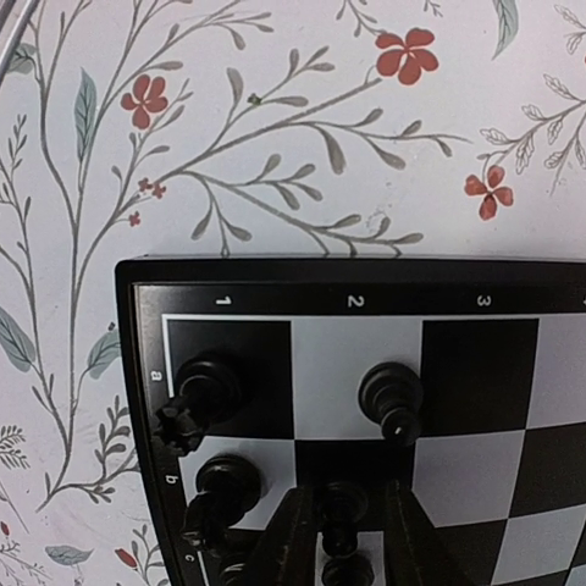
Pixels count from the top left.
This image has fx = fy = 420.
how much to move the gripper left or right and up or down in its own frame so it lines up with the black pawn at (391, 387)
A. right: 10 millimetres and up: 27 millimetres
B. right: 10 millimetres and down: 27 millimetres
A.
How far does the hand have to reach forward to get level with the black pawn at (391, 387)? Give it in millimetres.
12 millimetres
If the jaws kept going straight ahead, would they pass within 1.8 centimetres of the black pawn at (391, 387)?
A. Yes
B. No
B.
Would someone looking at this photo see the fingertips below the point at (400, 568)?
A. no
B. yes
A.
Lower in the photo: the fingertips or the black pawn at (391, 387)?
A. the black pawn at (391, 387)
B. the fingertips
B.
